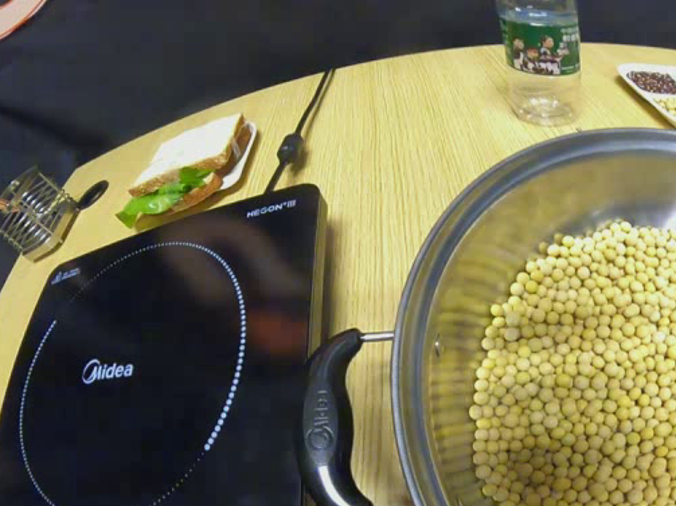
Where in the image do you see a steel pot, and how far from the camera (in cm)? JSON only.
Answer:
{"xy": [437, 293], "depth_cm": 16.8}

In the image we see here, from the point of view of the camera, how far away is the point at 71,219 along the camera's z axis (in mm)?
479

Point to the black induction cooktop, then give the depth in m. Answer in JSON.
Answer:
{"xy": [128, 387], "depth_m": 0.200}

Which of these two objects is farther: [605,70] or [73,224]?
[73,224]

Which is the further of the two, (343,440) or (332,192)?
(332,192)

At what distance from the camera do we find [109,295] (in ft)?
0.843

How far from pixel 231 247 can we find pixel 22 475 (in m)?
0.213

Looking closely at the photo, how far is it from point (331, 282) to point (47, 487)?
0.231 metres

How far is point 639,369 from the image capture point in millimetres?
162

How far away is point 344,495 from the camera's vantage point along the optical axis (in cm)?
11.6

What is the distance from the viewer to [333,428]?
0.431 ft

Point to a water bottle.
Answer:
[538, 24]

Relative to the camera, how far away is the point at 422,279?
169mm

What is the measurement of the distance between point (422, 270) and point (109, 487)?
0.191 metres

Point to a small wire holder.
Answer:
[31,210]

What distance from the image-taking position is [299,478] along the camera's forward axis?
0.481 feet

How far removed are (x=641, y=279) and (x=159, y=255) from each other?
288 mm

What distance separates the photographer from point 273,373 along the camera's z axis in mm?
183

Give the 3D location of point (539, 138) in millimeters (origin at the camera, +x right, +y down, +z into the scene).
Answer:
(162, -115, 321)

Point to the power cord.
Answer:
(290, 149)

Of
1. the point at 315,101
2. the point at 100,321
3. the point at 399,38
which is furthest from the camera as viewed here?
the point at 399,38

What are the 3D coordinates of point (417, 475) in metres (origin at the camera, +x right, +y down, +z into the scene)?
(0.025, 0.079, 0.117)

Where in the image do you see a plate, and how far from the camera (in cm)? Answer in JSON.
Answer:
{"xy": [239, 163], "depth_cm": 40.0}
